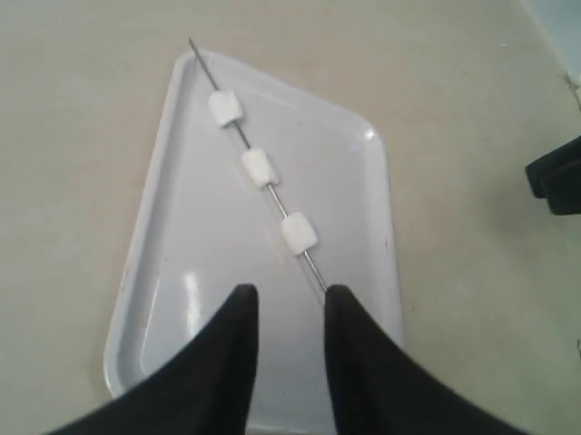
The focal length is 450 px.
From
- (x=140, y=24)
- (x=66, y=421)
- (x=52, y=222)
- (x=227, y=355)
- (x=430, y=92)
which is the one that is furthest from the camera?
(x=430, y=92)

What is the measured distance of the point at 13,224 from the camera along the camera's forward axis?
0.231 metres

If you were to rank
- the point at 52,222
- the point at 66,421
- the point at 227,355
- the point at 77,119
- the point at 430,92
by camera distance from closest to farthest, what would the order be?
1. the point at 66,421
2. the point at 227,355
3. the point at 52,222
4. the point at 77,119
5. the point at 430,92

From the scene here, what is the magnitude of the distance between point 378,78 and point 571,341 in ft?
1.050

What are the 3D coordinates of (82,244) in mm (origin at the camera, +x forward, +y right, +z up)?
(243, -112, -26)

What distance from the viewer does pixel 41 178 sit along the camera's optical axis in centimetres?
24.8

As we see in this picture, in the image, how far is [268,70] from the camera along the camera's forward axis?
1.255 ft

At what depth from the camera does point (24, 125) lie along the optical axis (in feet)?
0.841

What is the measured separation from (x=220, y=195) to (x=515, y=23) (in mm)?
667

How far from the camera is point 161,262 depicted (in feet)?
0.849

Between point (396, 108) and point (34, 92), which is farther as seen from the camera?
point (396, 108)

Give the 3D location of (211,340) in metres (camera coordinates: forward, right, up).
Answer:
(0.088, -0.015, -0.028)

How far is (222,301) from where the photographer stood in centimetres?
10.4

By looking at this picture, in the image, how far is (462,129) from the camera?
506 mm

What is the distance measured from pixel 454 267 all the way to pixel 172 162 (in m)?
0.257

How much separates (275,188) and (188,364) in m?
0.252

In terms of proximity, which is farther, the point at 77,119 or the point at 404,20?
the point at 404,20

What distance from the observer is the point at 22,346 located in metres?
0.210

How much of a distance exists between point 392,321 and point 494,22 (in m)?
0.570

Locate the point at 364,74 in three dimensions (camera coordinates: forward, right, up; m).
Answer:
(0.454, 0.076, 0.124)

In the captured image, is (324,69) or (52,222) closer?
(52,222)

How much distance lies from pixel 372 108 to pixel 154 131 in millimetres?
224

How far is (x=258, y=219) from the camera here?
1.007 ft
